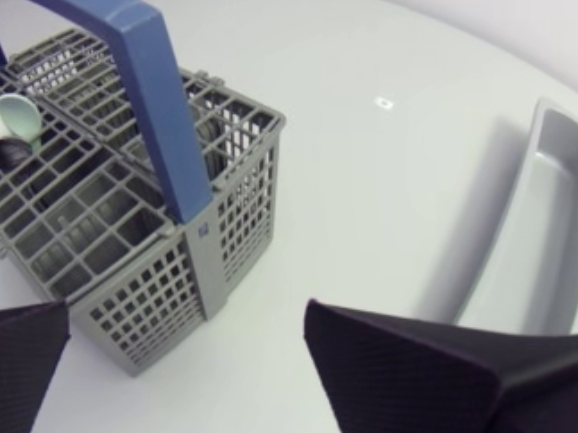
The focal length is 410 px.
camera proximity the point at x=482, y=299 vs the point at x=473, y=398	point at x=473, y=398
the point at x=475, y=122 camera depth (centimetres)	41
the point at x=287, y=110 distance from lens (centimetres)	40
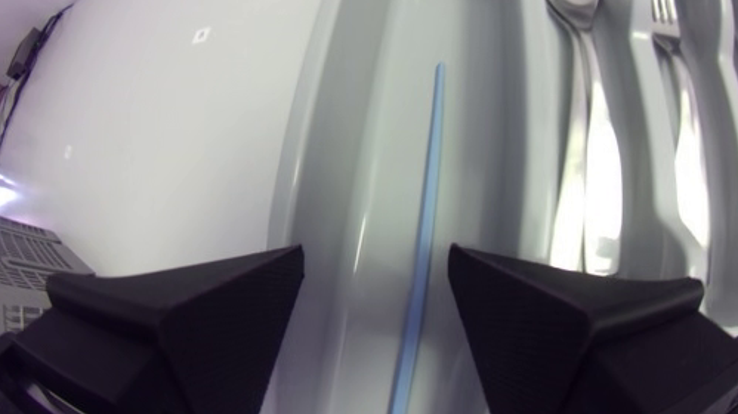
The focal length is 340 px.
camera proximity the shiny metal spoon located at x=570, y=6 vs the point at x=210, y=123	shiny metal spoon located at x=570, y=6
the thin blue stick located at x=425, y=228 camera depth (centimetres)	15
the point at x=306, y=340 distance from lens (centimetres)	13
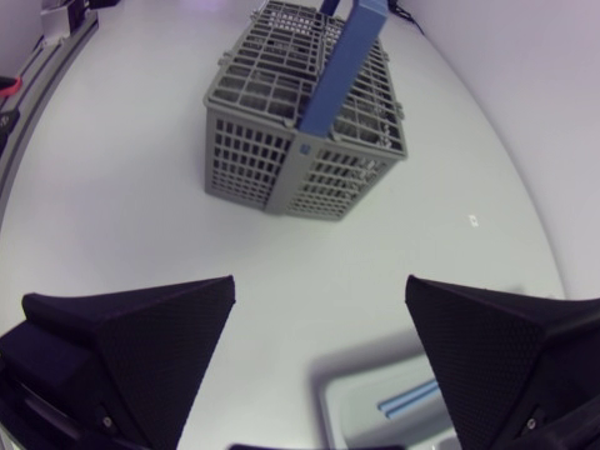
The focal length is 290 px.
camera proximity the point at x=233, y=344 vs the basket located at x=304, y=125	basket located at x=304, y=125
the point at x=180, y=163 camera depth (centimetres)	27
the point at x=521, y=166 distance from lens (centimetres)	50
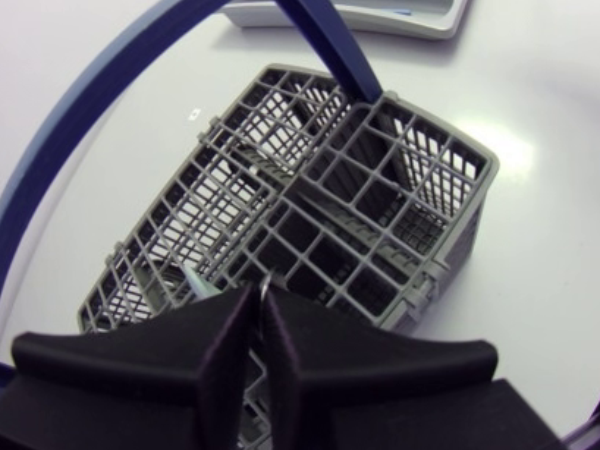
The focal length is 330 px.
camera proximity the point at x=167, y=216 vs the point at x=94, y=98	point at x=94, y=98
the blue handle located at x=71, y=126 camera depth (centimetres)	6
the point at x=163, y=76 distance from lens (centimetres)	49
